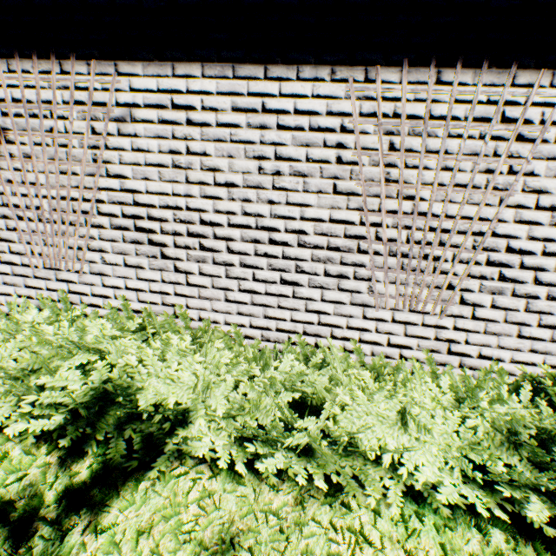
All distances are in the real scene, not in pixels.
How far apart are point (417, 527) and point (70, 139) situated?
4017mm

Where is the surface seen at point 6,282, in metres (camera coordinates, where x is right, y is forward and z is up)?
(-2.88, 2.95, -0.05)

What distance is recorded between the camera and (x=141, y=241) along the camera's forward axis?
2633mm

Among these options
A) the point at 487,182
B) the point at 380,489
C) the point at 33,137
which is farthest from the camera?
the point at 33,137

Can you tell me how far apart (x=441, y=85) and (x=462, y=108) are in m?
0.23

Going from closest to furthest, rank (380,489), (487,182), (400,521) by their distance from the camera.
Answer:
1. (380,489)
2. (400,521)
3. (487,182)

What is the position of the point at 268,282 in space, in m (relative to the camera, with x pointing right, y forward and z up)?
(-0.08, 2.55, -0.04)

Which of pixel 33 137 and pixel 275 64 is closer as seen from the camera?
pixel 275 64

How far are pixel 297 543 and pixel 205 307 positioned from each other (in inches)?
74.4

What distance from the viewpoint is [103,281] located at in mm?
2781

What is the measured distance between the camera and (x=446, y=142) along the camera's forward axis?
6.94ft

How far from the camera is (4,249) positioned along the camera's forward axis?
286 centimetres

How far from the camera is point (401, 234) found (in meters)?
2.30

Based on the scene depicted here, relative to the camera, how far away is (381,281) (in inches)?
94.7

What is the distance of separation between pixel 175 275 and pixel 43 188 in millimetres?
1497

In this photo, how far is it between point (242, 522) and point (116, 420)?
115 cm

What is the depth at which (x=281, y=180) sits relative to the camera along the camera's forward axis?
234 centimetres

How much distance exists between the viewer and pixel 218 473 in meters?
2.04

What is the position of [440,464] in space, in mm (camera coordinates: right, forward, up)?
(1085, 1861, -1248)

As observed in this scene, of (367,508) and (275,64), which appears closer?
(367,508)

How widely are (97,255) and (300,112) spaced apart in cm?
229

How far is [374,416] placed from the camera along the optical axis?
1.91m

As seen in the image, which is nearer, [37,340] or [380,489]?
[380,489]
